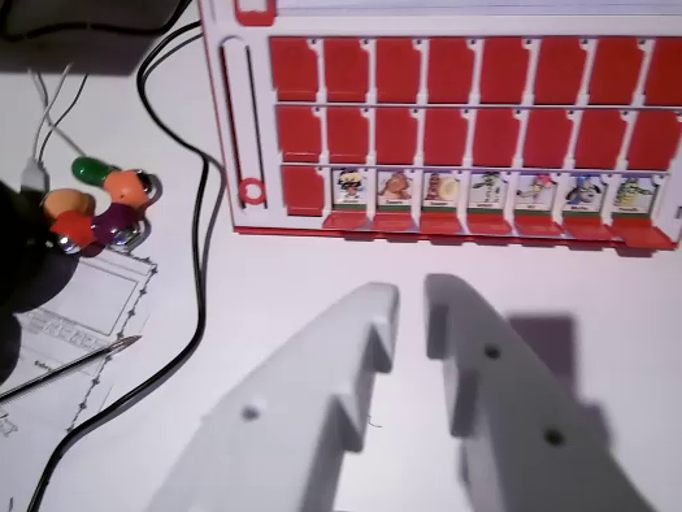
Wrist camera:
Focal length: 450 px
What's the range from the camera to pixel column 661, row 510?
25.2 cm
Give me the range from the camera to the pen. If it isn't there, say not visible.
32.6 cm
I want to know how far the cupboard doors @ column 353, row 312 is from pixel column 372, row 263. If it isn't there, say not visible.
not visible
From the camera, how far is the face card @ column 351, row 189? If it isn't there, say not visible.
30.6 cm
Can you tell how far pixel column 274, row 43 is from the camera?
26.6 cm
